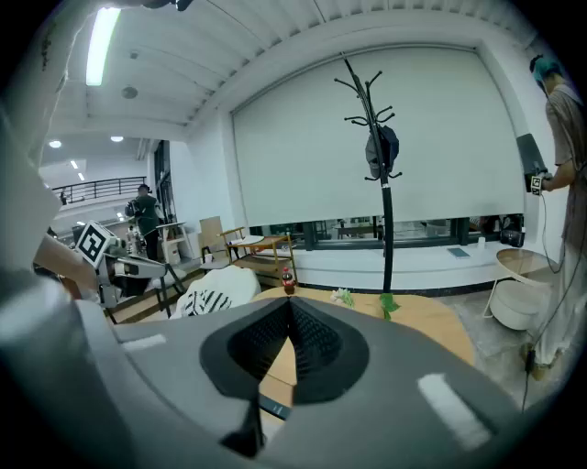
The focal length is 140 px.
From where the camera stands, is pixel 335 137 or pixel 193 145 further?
pixel 193 145

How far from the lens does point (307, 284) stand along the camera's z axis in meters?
1.453

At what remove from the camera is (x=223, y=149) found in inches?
65.28

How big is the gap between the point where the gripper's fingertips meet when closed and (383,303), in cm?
63.3

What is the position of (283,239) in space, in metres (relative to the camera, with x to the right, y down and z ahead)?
(-0.059, 0.100, 1.214)

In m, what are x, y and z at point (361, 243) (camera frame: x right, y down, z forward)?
(0.774, 0.163, 1.408)

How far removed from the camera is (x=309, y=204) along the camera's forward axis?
4.765 ft

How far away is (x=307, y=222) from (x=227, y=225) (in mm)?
1151

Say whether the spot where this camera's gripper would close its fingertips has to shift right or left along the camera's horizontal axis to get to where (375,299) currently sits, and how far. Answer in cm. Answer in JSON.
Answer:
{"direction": "right", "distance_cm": 40.8}

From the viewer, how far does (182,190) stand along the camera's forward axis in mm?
2492

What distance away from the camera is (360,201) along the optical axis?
119.5 cm

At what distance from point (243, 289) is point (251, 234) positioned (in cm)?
109.0

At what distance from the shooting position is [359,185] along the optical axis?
3.842 ft

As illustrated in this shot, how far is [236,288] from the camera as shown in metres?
1.084

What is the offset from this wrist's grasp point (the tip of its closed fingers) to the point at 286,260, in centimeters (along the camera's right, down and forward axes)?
(-3.1, 25.7, 119.8)

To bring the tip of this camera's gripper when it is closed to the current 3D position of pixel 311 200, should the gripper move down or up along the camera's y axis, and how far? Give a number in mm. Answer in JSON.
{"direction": "up", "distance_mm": 348}

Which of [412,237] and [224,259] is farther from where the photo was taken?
[224,259]

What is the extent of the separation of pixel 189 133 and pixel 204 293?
279.5cm

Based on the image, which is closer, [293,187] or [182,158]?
[293,187]

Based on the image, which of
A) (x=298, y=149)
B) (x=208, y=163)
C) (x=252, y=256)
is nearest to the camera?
(x=298, y=149)

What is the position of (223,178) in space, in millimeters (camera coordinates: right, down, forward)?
(-924, -689, 1746)

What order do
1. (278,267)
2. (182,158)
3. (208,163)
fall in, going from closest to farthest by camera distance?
(278,267) < (208,163) < (182,158)

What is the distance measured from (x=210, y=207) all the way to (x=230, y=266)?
3.905 ft

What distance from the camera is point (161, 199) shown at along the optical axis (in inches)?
165.46

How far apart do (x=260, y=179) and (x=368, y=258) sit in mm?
1514

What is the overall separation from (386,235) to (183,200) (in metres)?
3.455

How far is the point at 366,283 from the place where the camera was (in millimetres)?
1129
